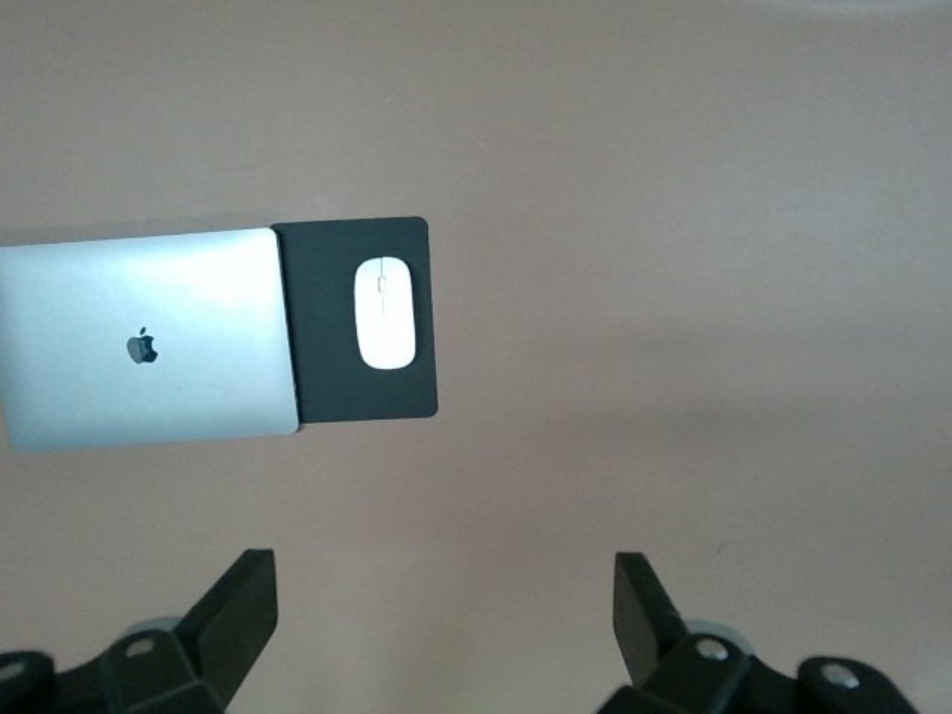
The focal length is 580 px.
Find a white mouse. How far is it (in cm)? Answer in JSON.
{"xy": [381, 281], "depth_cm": 58.6}
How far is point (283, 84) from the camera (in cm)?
56.4
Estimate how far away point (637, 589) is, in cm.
12.9
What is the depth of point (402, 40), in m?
0.56
